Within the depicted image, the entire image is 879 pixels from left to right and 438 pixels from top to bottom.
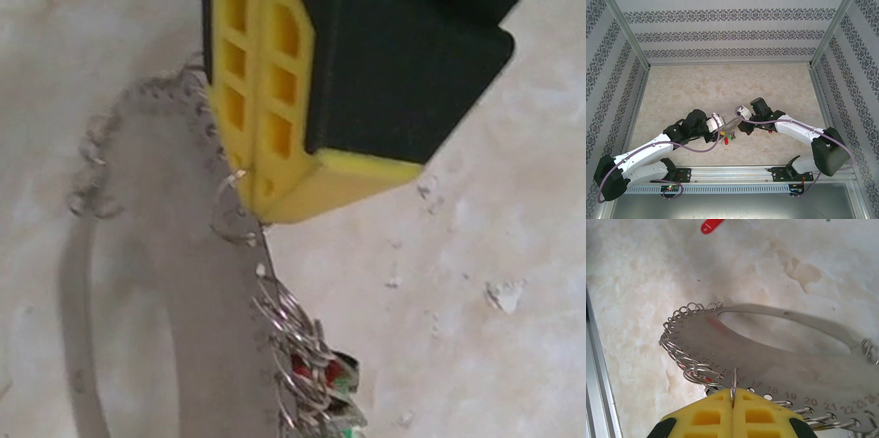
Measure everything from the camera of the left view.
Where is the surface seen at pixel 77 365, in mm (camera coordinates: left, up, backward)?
(84, -57, -252)

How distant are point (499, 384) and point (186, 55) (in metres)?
0.207

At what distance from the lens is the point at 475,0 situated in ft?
0.505

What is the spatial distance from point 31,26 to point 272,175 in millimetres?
243

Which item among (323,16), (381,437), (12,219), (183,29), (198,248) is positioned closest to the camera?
(323,16)

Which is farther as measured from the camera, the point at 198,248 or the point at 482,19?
the point at 198,248

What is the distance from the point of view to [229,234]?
0.181 metres

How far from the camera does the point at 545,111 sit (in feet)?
1.013

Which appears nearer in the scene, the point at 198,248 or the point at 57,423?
the point at 198,248

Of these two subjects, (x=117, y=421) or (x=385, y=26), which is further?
(x=117, y=421)

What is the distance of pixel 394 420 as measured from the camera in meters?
0.240

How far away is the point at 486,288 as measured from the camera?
26.6 cm

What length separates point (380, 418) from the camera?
24.0 cm

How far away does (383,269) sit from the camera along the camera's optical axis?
0.888 feet

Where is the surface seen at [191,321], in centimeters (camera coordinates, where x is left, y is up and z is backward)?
(3.0, -3.1, -19.8)

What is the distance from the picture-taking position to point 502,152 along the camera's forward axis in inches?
11.74

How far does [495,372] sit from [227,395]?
0.376 ft

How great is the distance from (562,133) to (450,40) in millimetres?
176

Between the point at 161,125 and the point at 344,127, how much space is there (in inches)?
3.43

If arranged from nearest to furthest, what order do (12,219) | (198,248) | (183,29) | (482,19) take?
(482,19) < (198,248) < (12,219) < (183,29)

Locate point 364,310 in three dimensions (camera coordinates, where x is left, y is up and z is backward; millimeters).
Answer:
(-28, -36, -262)

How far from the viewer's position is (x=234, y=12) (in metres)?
0.160

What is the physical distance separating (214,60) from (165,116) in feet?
0.151
